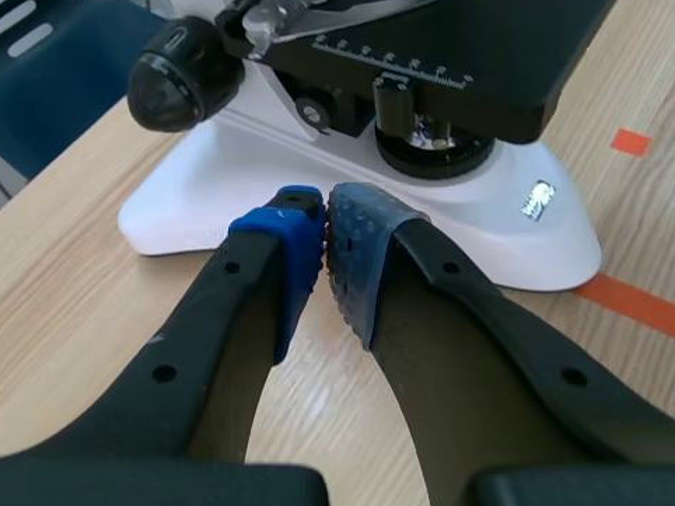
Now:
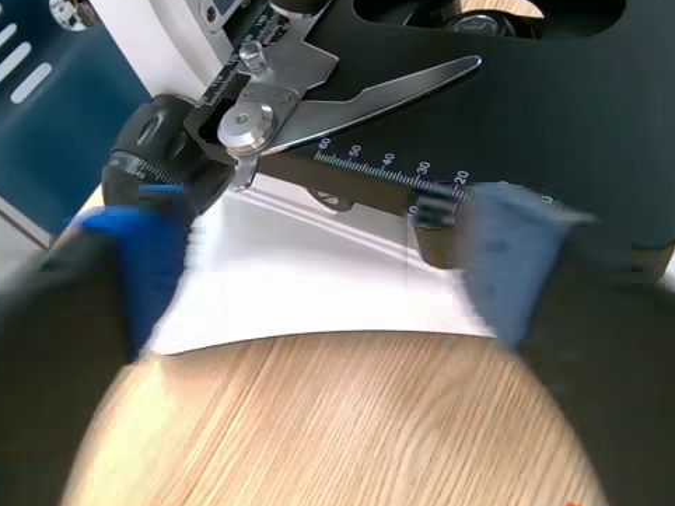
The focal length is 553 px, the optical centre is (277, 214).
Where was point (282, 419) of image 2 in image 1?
hidden
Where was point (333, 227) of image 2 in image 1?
[312, 153]
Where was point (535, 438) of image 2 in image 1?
hidden
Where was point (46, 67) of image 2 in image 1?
[47, 28]
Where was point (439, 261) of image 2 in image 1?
[391, 125]
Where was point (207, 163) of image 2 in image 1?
[217, 73]
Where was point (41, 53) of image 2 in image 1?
[44, 14]
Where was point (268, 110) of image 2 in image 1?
[283, 11]
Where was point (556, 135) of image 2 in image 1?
[482, 43]
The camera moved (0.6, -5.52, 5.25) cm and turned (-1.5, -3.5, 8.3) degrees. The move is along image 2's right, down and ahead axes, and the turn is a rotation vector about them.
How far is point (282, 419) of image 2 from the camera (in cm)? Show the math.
Same point in image 1: hidden, so can't triangulate
Depth ≈ 30.0 cm
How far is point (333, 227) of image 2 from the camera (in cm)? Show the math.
Same point in image 1: (312, 153)
Lens distortion: small
Without the rotation = (312, 153) rotated by (1.5, 3.5, -8.3) degrees = (336, 131)
Shift in y = 131 - 227 = -96 px
Pixels from centre = 131 - 214 = -83 px
Depth = (focal length * move down - pixels from centre * move ahead) / shift = (553 * (-5.52) - (-83) * 5.25) / (-96) = (-3052.56 - (-435.75)) / (-96) = -2616.81 / (-96) = 27.3 cm
